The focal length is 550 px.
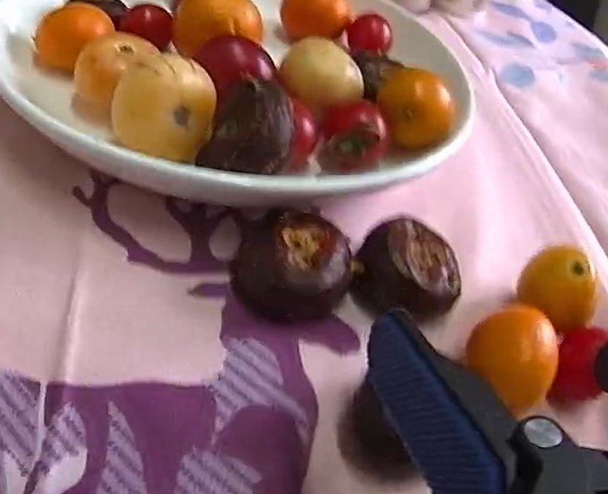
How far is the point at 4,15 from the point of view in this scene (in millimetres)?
230

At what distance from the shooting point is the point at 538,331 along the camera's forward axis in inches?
6.79

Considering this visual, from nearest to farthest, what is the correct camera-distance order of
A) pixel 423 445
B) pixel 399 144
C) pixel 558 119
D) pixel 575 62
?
pixel 423 445 → pixel 399 144 → pixel 558 119 → pixel 575 62

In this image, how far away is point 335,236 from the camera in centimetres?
19.6

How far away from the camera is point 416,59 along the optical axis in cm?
31.1

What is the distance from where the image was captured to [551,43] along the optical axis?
43.4cm

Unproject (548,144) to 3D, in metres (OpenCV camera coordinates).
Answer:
(0.157, -0.056, 0.321)

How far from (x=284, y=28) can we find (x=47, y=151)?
17.2 centimetres

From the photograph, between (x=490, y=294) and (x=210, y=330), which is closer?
(x=210, y=330)

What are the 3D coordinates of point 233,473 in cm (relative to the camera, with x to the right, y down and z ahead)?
(-1.6, 6.5, 14.9)

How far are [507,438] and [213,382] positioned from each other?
10.5cm

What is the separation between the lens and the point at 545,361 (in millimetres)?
170

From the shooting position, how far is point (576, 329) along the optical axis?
19.8cm

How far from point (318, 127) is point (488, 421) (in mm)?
174

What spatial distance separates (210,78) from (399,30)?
0.552 ft

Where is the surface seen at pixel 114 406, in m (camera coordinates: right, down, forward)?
(-0.053, 0.049, 0.152)

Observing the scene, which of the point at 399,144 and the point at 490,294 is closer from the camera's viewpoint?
the point at 490,294

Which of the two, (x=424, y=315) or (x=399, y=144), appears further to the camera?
(x=399, y=144)

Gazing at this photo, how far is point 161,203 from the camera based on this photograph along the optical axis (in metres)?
0.208

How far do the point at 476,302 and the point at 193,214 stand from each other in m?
0.119

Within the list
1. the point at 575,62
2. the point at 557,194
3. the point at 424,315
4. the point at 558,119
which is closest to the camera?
the point at 424,315

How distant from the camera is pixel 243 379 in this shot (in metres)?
0.170

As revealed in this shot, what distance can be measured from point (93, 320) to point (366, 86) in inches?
6.84
